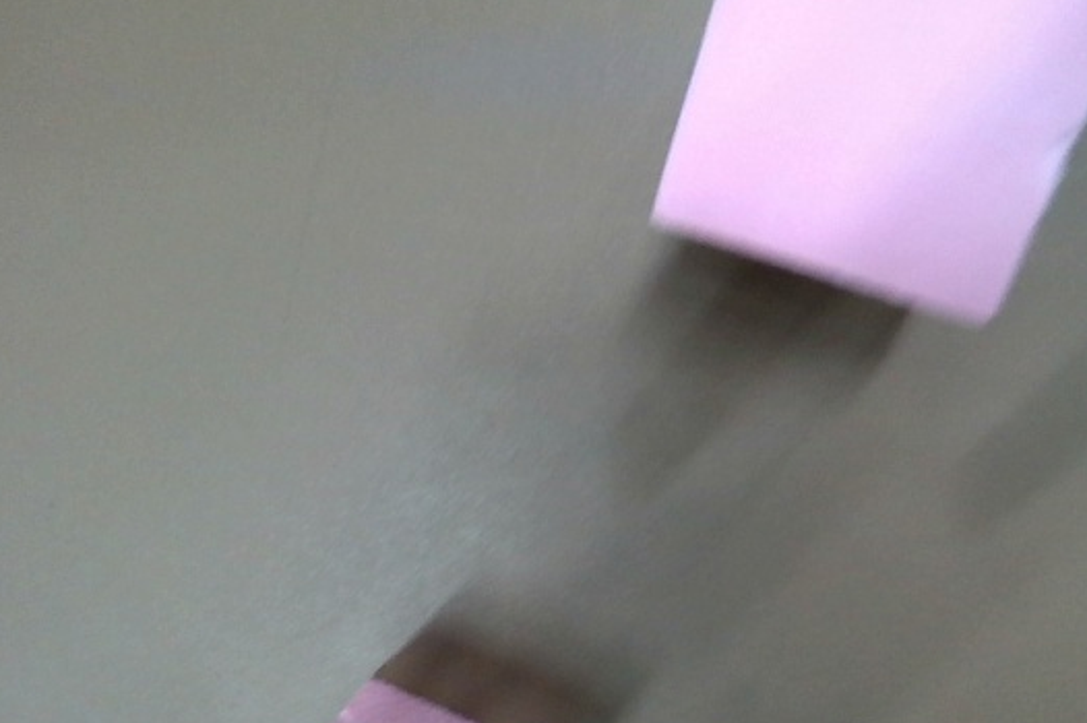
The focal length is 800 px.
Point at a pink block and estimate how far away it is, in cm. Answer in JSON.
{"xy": [887, 108], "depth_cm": 12.0}
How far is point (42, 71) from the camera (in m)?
0.201
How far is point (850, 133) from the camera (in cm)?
12.1
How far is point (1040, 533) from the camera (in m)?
0.199
